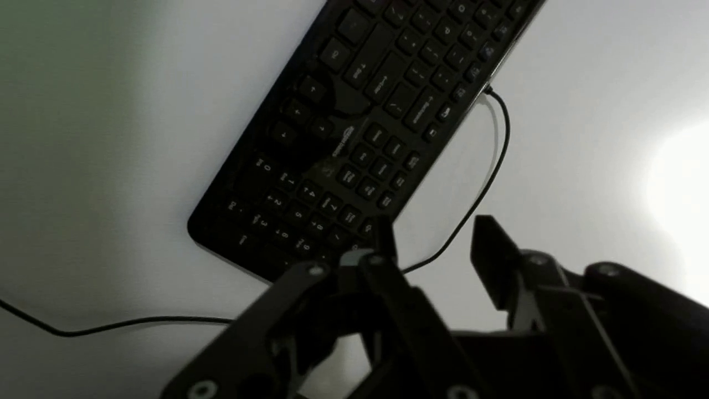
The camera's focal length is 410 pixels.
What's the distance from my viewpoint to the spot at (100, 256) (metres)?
Roughly 0.296 metres from the viewpoint.
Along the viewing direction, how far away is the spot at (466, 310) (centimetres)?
That's 41.4 centimetres.
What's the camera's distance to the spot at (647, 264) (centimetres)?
Around 47.0 centimetres.
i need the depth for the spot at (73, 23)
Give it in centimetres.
It's 25.3 centimetres away.
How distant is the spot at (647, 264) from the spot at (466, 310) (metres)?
About 0.234 metres, straight-line.
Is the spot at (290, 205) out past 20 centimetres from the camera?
yes
